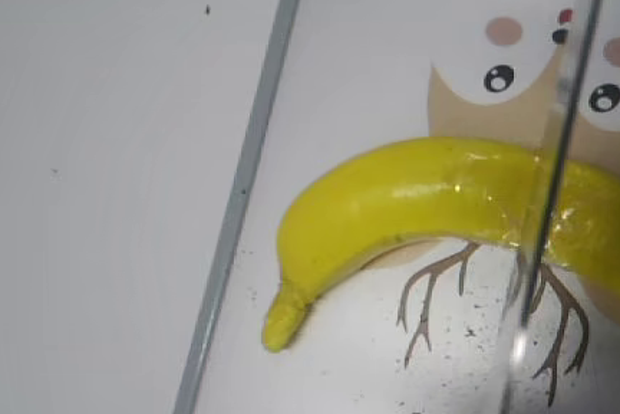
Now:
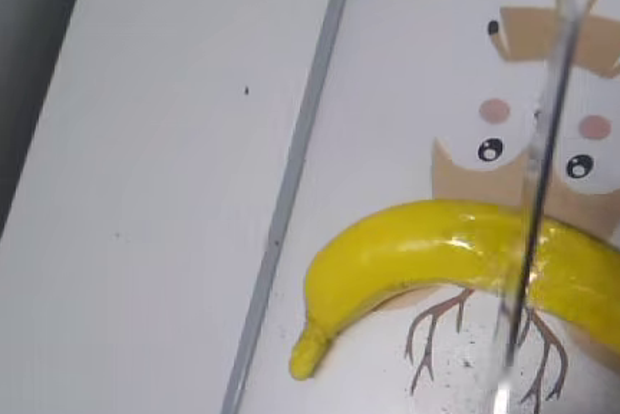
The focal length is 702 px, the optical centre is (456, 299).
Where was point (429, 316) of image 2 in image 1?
[426, 276]
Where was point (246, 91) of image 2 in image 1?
[206, 10]
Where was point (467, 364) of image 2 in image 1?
[470, 332]
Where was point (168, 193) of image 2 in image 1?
[115, 131]
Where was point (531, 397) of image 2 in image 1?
[547, 371]
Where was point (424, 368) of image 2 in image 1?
[419, 337]
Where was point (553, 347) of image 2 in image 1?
[573, 311]
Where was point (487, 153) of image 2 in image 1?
[495, 82]
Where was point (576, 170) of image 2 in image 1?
[601, 102]
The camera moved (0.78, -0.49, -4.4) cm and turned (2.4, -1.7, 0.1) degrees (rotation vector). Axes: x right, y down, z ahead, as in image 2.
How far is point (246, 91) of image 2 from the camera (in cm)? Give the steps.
Match in image 1: (206, 10)
Lens distortion: small
Without the rotation = (206, 10) rotated by (-2.4, 1.7, -0.1) degrees = (233, 47)
Disparity in y = 47 - 91 = -44 px
Pixels from centre = 47 - 299 = -252 px
Depth = (focal length * move down - pixels from centre * move ahead) / disparity = (702 * (-0.49) - (-252) * (-4.4)) / (-44) = (-343.98 - 1108.8) / (-44) = -1452.78 / (-44) = 33.0 cm
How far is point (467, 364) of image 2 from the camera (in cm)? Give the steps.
Match in image 1: (470, 332)
Lens distortion: small
Without the rotation = (470, 332) rotated by (-2.4, 1.7, -0.1) degrees = (491, 362)
Disparity in x = 491 - 467 = 24 px
Pixels from centre = 491 - 456 = 35 px
Depth = (focal length * move right - pixels from centre * move ahead) / disparity = (702 * 0.78 - 35 * (-4.4)) / 24 = (547.56 - (-154)) / 24 = 701.56 / 24 = 29.2 cm
